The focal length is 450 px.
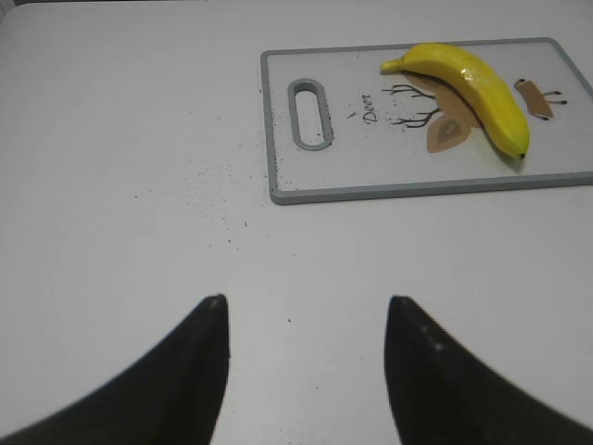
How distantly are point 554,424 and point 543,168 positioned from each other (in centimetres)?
41.6

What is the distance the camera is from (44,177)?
1.448 feet

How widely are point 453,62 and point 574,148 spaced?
14.5 cm

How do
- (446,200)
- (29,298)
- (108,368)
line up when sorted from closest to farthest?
(108,368) < (29,298) < (446,200)

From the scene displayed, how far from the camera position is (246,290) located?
14.36 inches

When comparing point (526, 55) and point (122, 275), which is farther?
point (526, 55)

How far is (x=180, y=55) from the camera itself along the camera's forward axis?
0.55 meters

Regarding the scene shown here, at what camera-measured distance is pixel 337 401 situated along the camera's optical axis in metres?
0.31

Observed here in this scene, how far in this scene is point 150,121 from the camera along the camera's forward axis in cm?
48.5

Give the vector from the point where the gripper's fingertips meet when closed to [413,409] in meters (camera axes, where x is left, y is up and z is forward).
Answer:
(-0.022, -0.009, -0.024)

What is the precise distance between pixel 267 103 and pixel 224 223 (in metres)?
0.16

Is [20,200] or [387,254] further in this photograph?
[20,200]

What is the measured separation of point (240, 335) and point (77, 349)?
4.74 inches

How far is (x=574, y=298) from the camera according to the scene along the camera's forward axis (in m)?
0.35

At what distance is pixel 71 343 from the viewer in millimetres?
342

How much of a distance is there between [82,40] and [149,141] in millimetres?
218

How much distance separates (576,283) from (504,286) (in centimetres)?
5.6

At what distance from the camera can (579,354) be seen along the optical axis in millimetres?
327

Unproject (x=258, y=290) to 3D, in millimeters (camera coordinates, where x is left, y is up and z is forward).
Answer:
(33, -65, 364)

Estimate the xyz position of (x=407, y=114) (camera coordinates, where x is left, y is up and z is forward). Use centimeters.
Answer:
(-11.3, 9.9, 47.6)

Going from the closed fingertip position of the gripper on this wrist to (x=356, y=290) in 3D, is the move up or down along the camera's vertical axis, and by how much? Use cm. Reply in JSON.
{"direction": "down", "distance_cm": 3.2}

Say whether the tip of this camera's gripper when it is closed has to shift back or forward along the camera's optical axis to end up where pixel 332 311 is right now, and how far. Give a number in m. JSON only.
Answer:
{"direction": "forward", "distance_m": 0.232}

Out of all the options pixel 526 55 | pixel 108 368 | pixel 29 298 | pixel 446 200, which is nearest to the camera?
pixel 108 368

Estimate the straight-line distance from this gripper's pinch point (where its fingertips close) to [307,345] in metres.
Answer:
0.23

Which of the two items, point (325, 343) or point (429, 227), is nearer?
point (325, 343)

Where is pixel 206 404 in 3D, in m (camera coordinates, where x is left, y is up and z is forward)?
(0.020, -0.042, 0.097)

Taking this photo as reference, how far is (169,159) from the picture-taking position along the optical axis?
452mm
